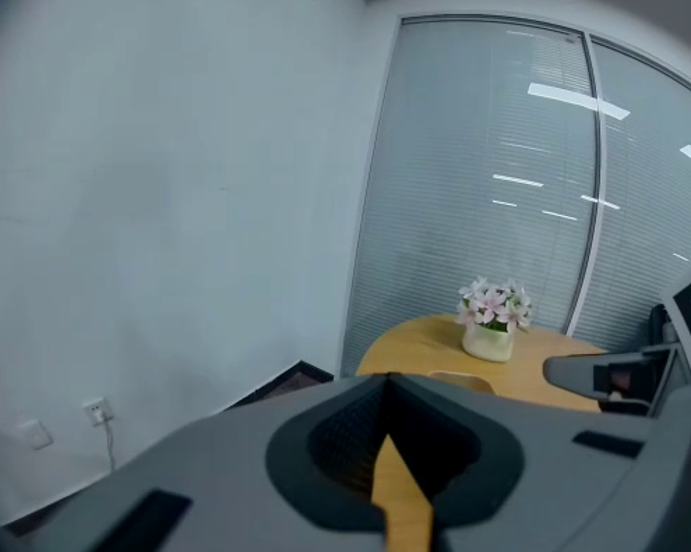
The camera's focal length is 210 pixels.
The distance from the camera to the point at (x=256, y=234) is 82.0 cm.
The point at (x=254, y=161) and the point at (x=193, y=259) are 40.7 cm apart.
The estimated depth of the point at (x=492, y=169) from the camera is 68.3 cm.
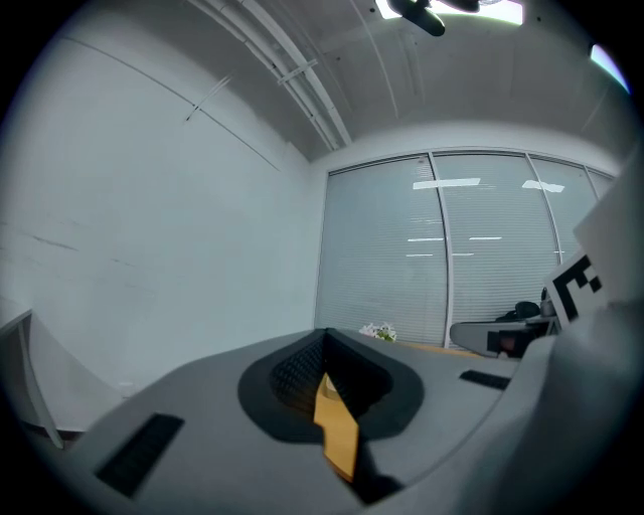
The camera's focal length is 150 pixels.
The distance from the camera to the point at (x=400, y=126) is 121.6 cm.
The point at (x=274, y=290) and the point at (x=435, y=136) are 209.2 cm apart.
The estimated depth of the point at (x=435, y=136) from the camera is 103.8 cm.
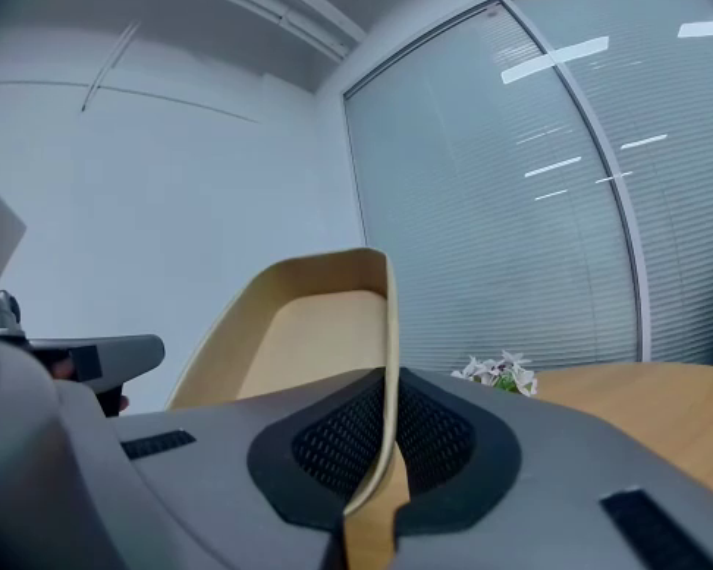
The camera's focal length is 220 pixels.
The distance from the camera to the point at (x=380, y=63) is 83.8 cm.
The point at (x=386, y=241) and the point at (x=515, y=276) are 57.4 cm apart.
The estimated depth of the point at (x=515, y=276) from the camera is 63.9 cm.
